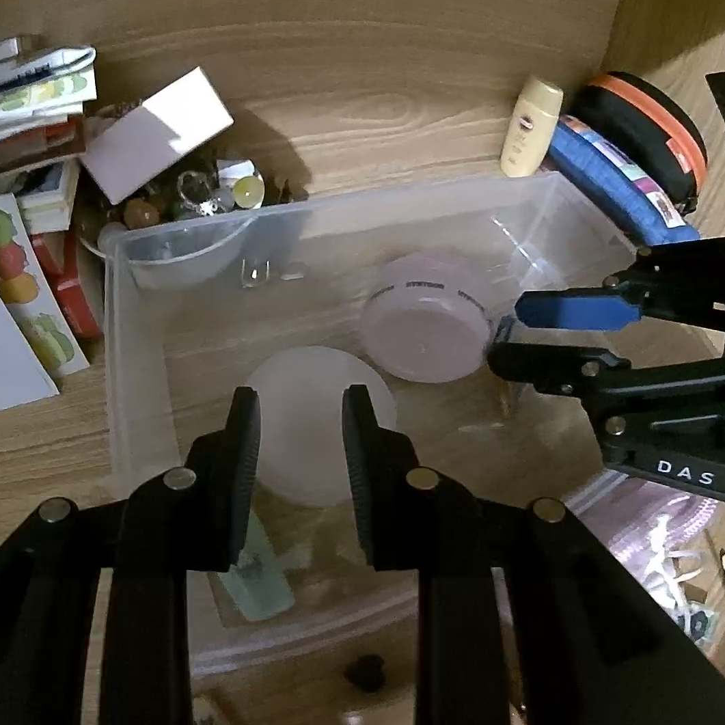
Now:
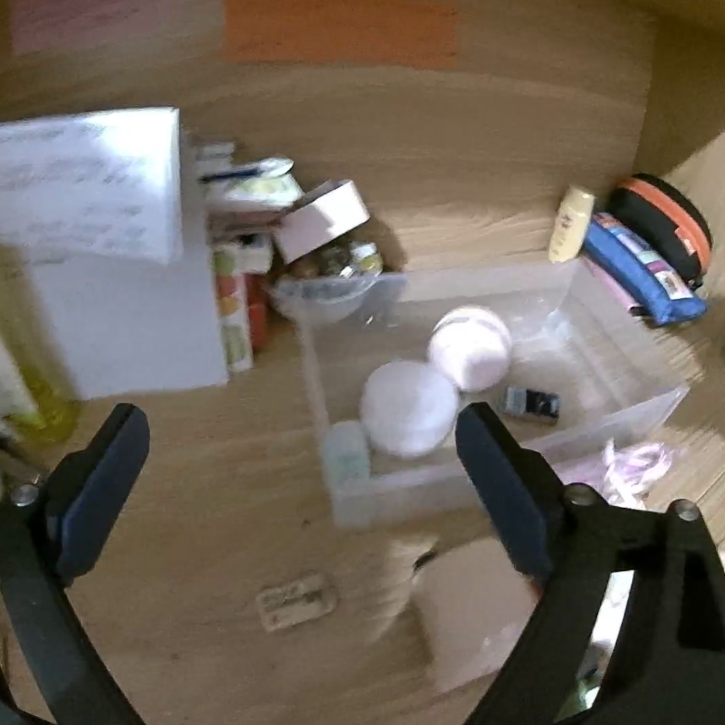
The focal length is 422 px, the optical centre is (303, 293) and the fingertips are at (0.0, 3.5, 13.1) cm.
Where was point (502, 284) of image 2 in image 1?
[451, 205]
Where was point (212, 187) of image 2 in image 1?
out of view
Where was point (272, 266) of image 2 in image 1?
[76, 217]
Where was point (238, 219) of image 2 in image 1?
[1, 151]
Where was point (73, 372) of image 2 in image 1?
out of view
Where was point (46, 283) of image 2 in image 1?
out of view
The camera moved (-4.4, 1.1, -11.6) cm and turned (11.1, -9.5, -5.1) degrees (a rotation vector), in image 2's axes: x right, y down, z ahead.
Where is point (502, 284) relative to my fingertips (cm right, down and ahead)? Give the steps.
Same point in image 1: (451, 205)
Lens distortion: too large to triangulate
Estimated depth ≈ 31.7 cm
Right of the camera ≈ 16.2 cm
Down from the camera ≈ -0.8 cm
Offset = (right, down, depth) - fingertips = (16.2, -0.8, 31.7) - (0.0, 3.5, 13.1) = (16.2, -4.3, 18.6) cm
Between the fingers? no
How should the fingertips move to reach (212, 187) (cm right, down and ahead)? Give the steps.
Same point in image 1: out of view, so can't triangulate
Estimated depth ≈ 26.1 cm
Right of the camera ≈ -5.9 cm
Down from the camera ≈ -6.8 cm
Offset = (right, down, depth) - fingertips = (-5.9, -6.8, 26.1) - (0.0, 3.5, 13.1) = (-5.9, -10.3, 13.0) cm
Between the fingers? no
